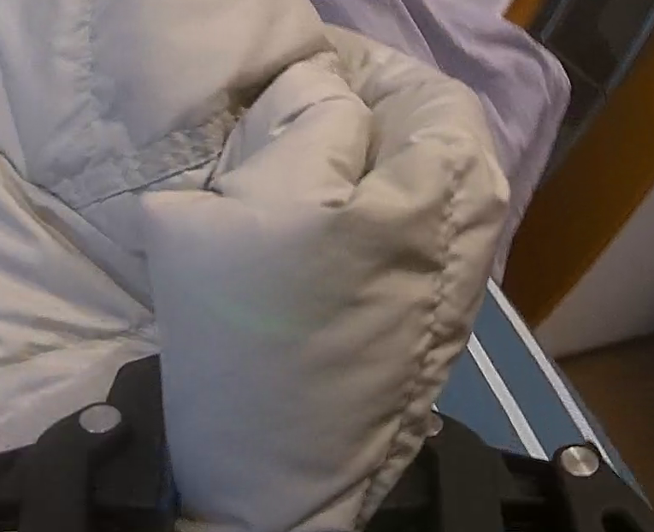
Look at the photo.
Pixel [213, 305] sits 6.7 cm from the camera.
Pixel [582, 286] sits 169.2 cm from the camera.
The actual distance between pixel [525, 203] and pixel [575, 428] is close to 38.6 cm.
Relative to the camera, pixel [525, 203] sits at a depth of 81.5 cm.
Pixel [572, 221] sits 164.4 cm from the camera.
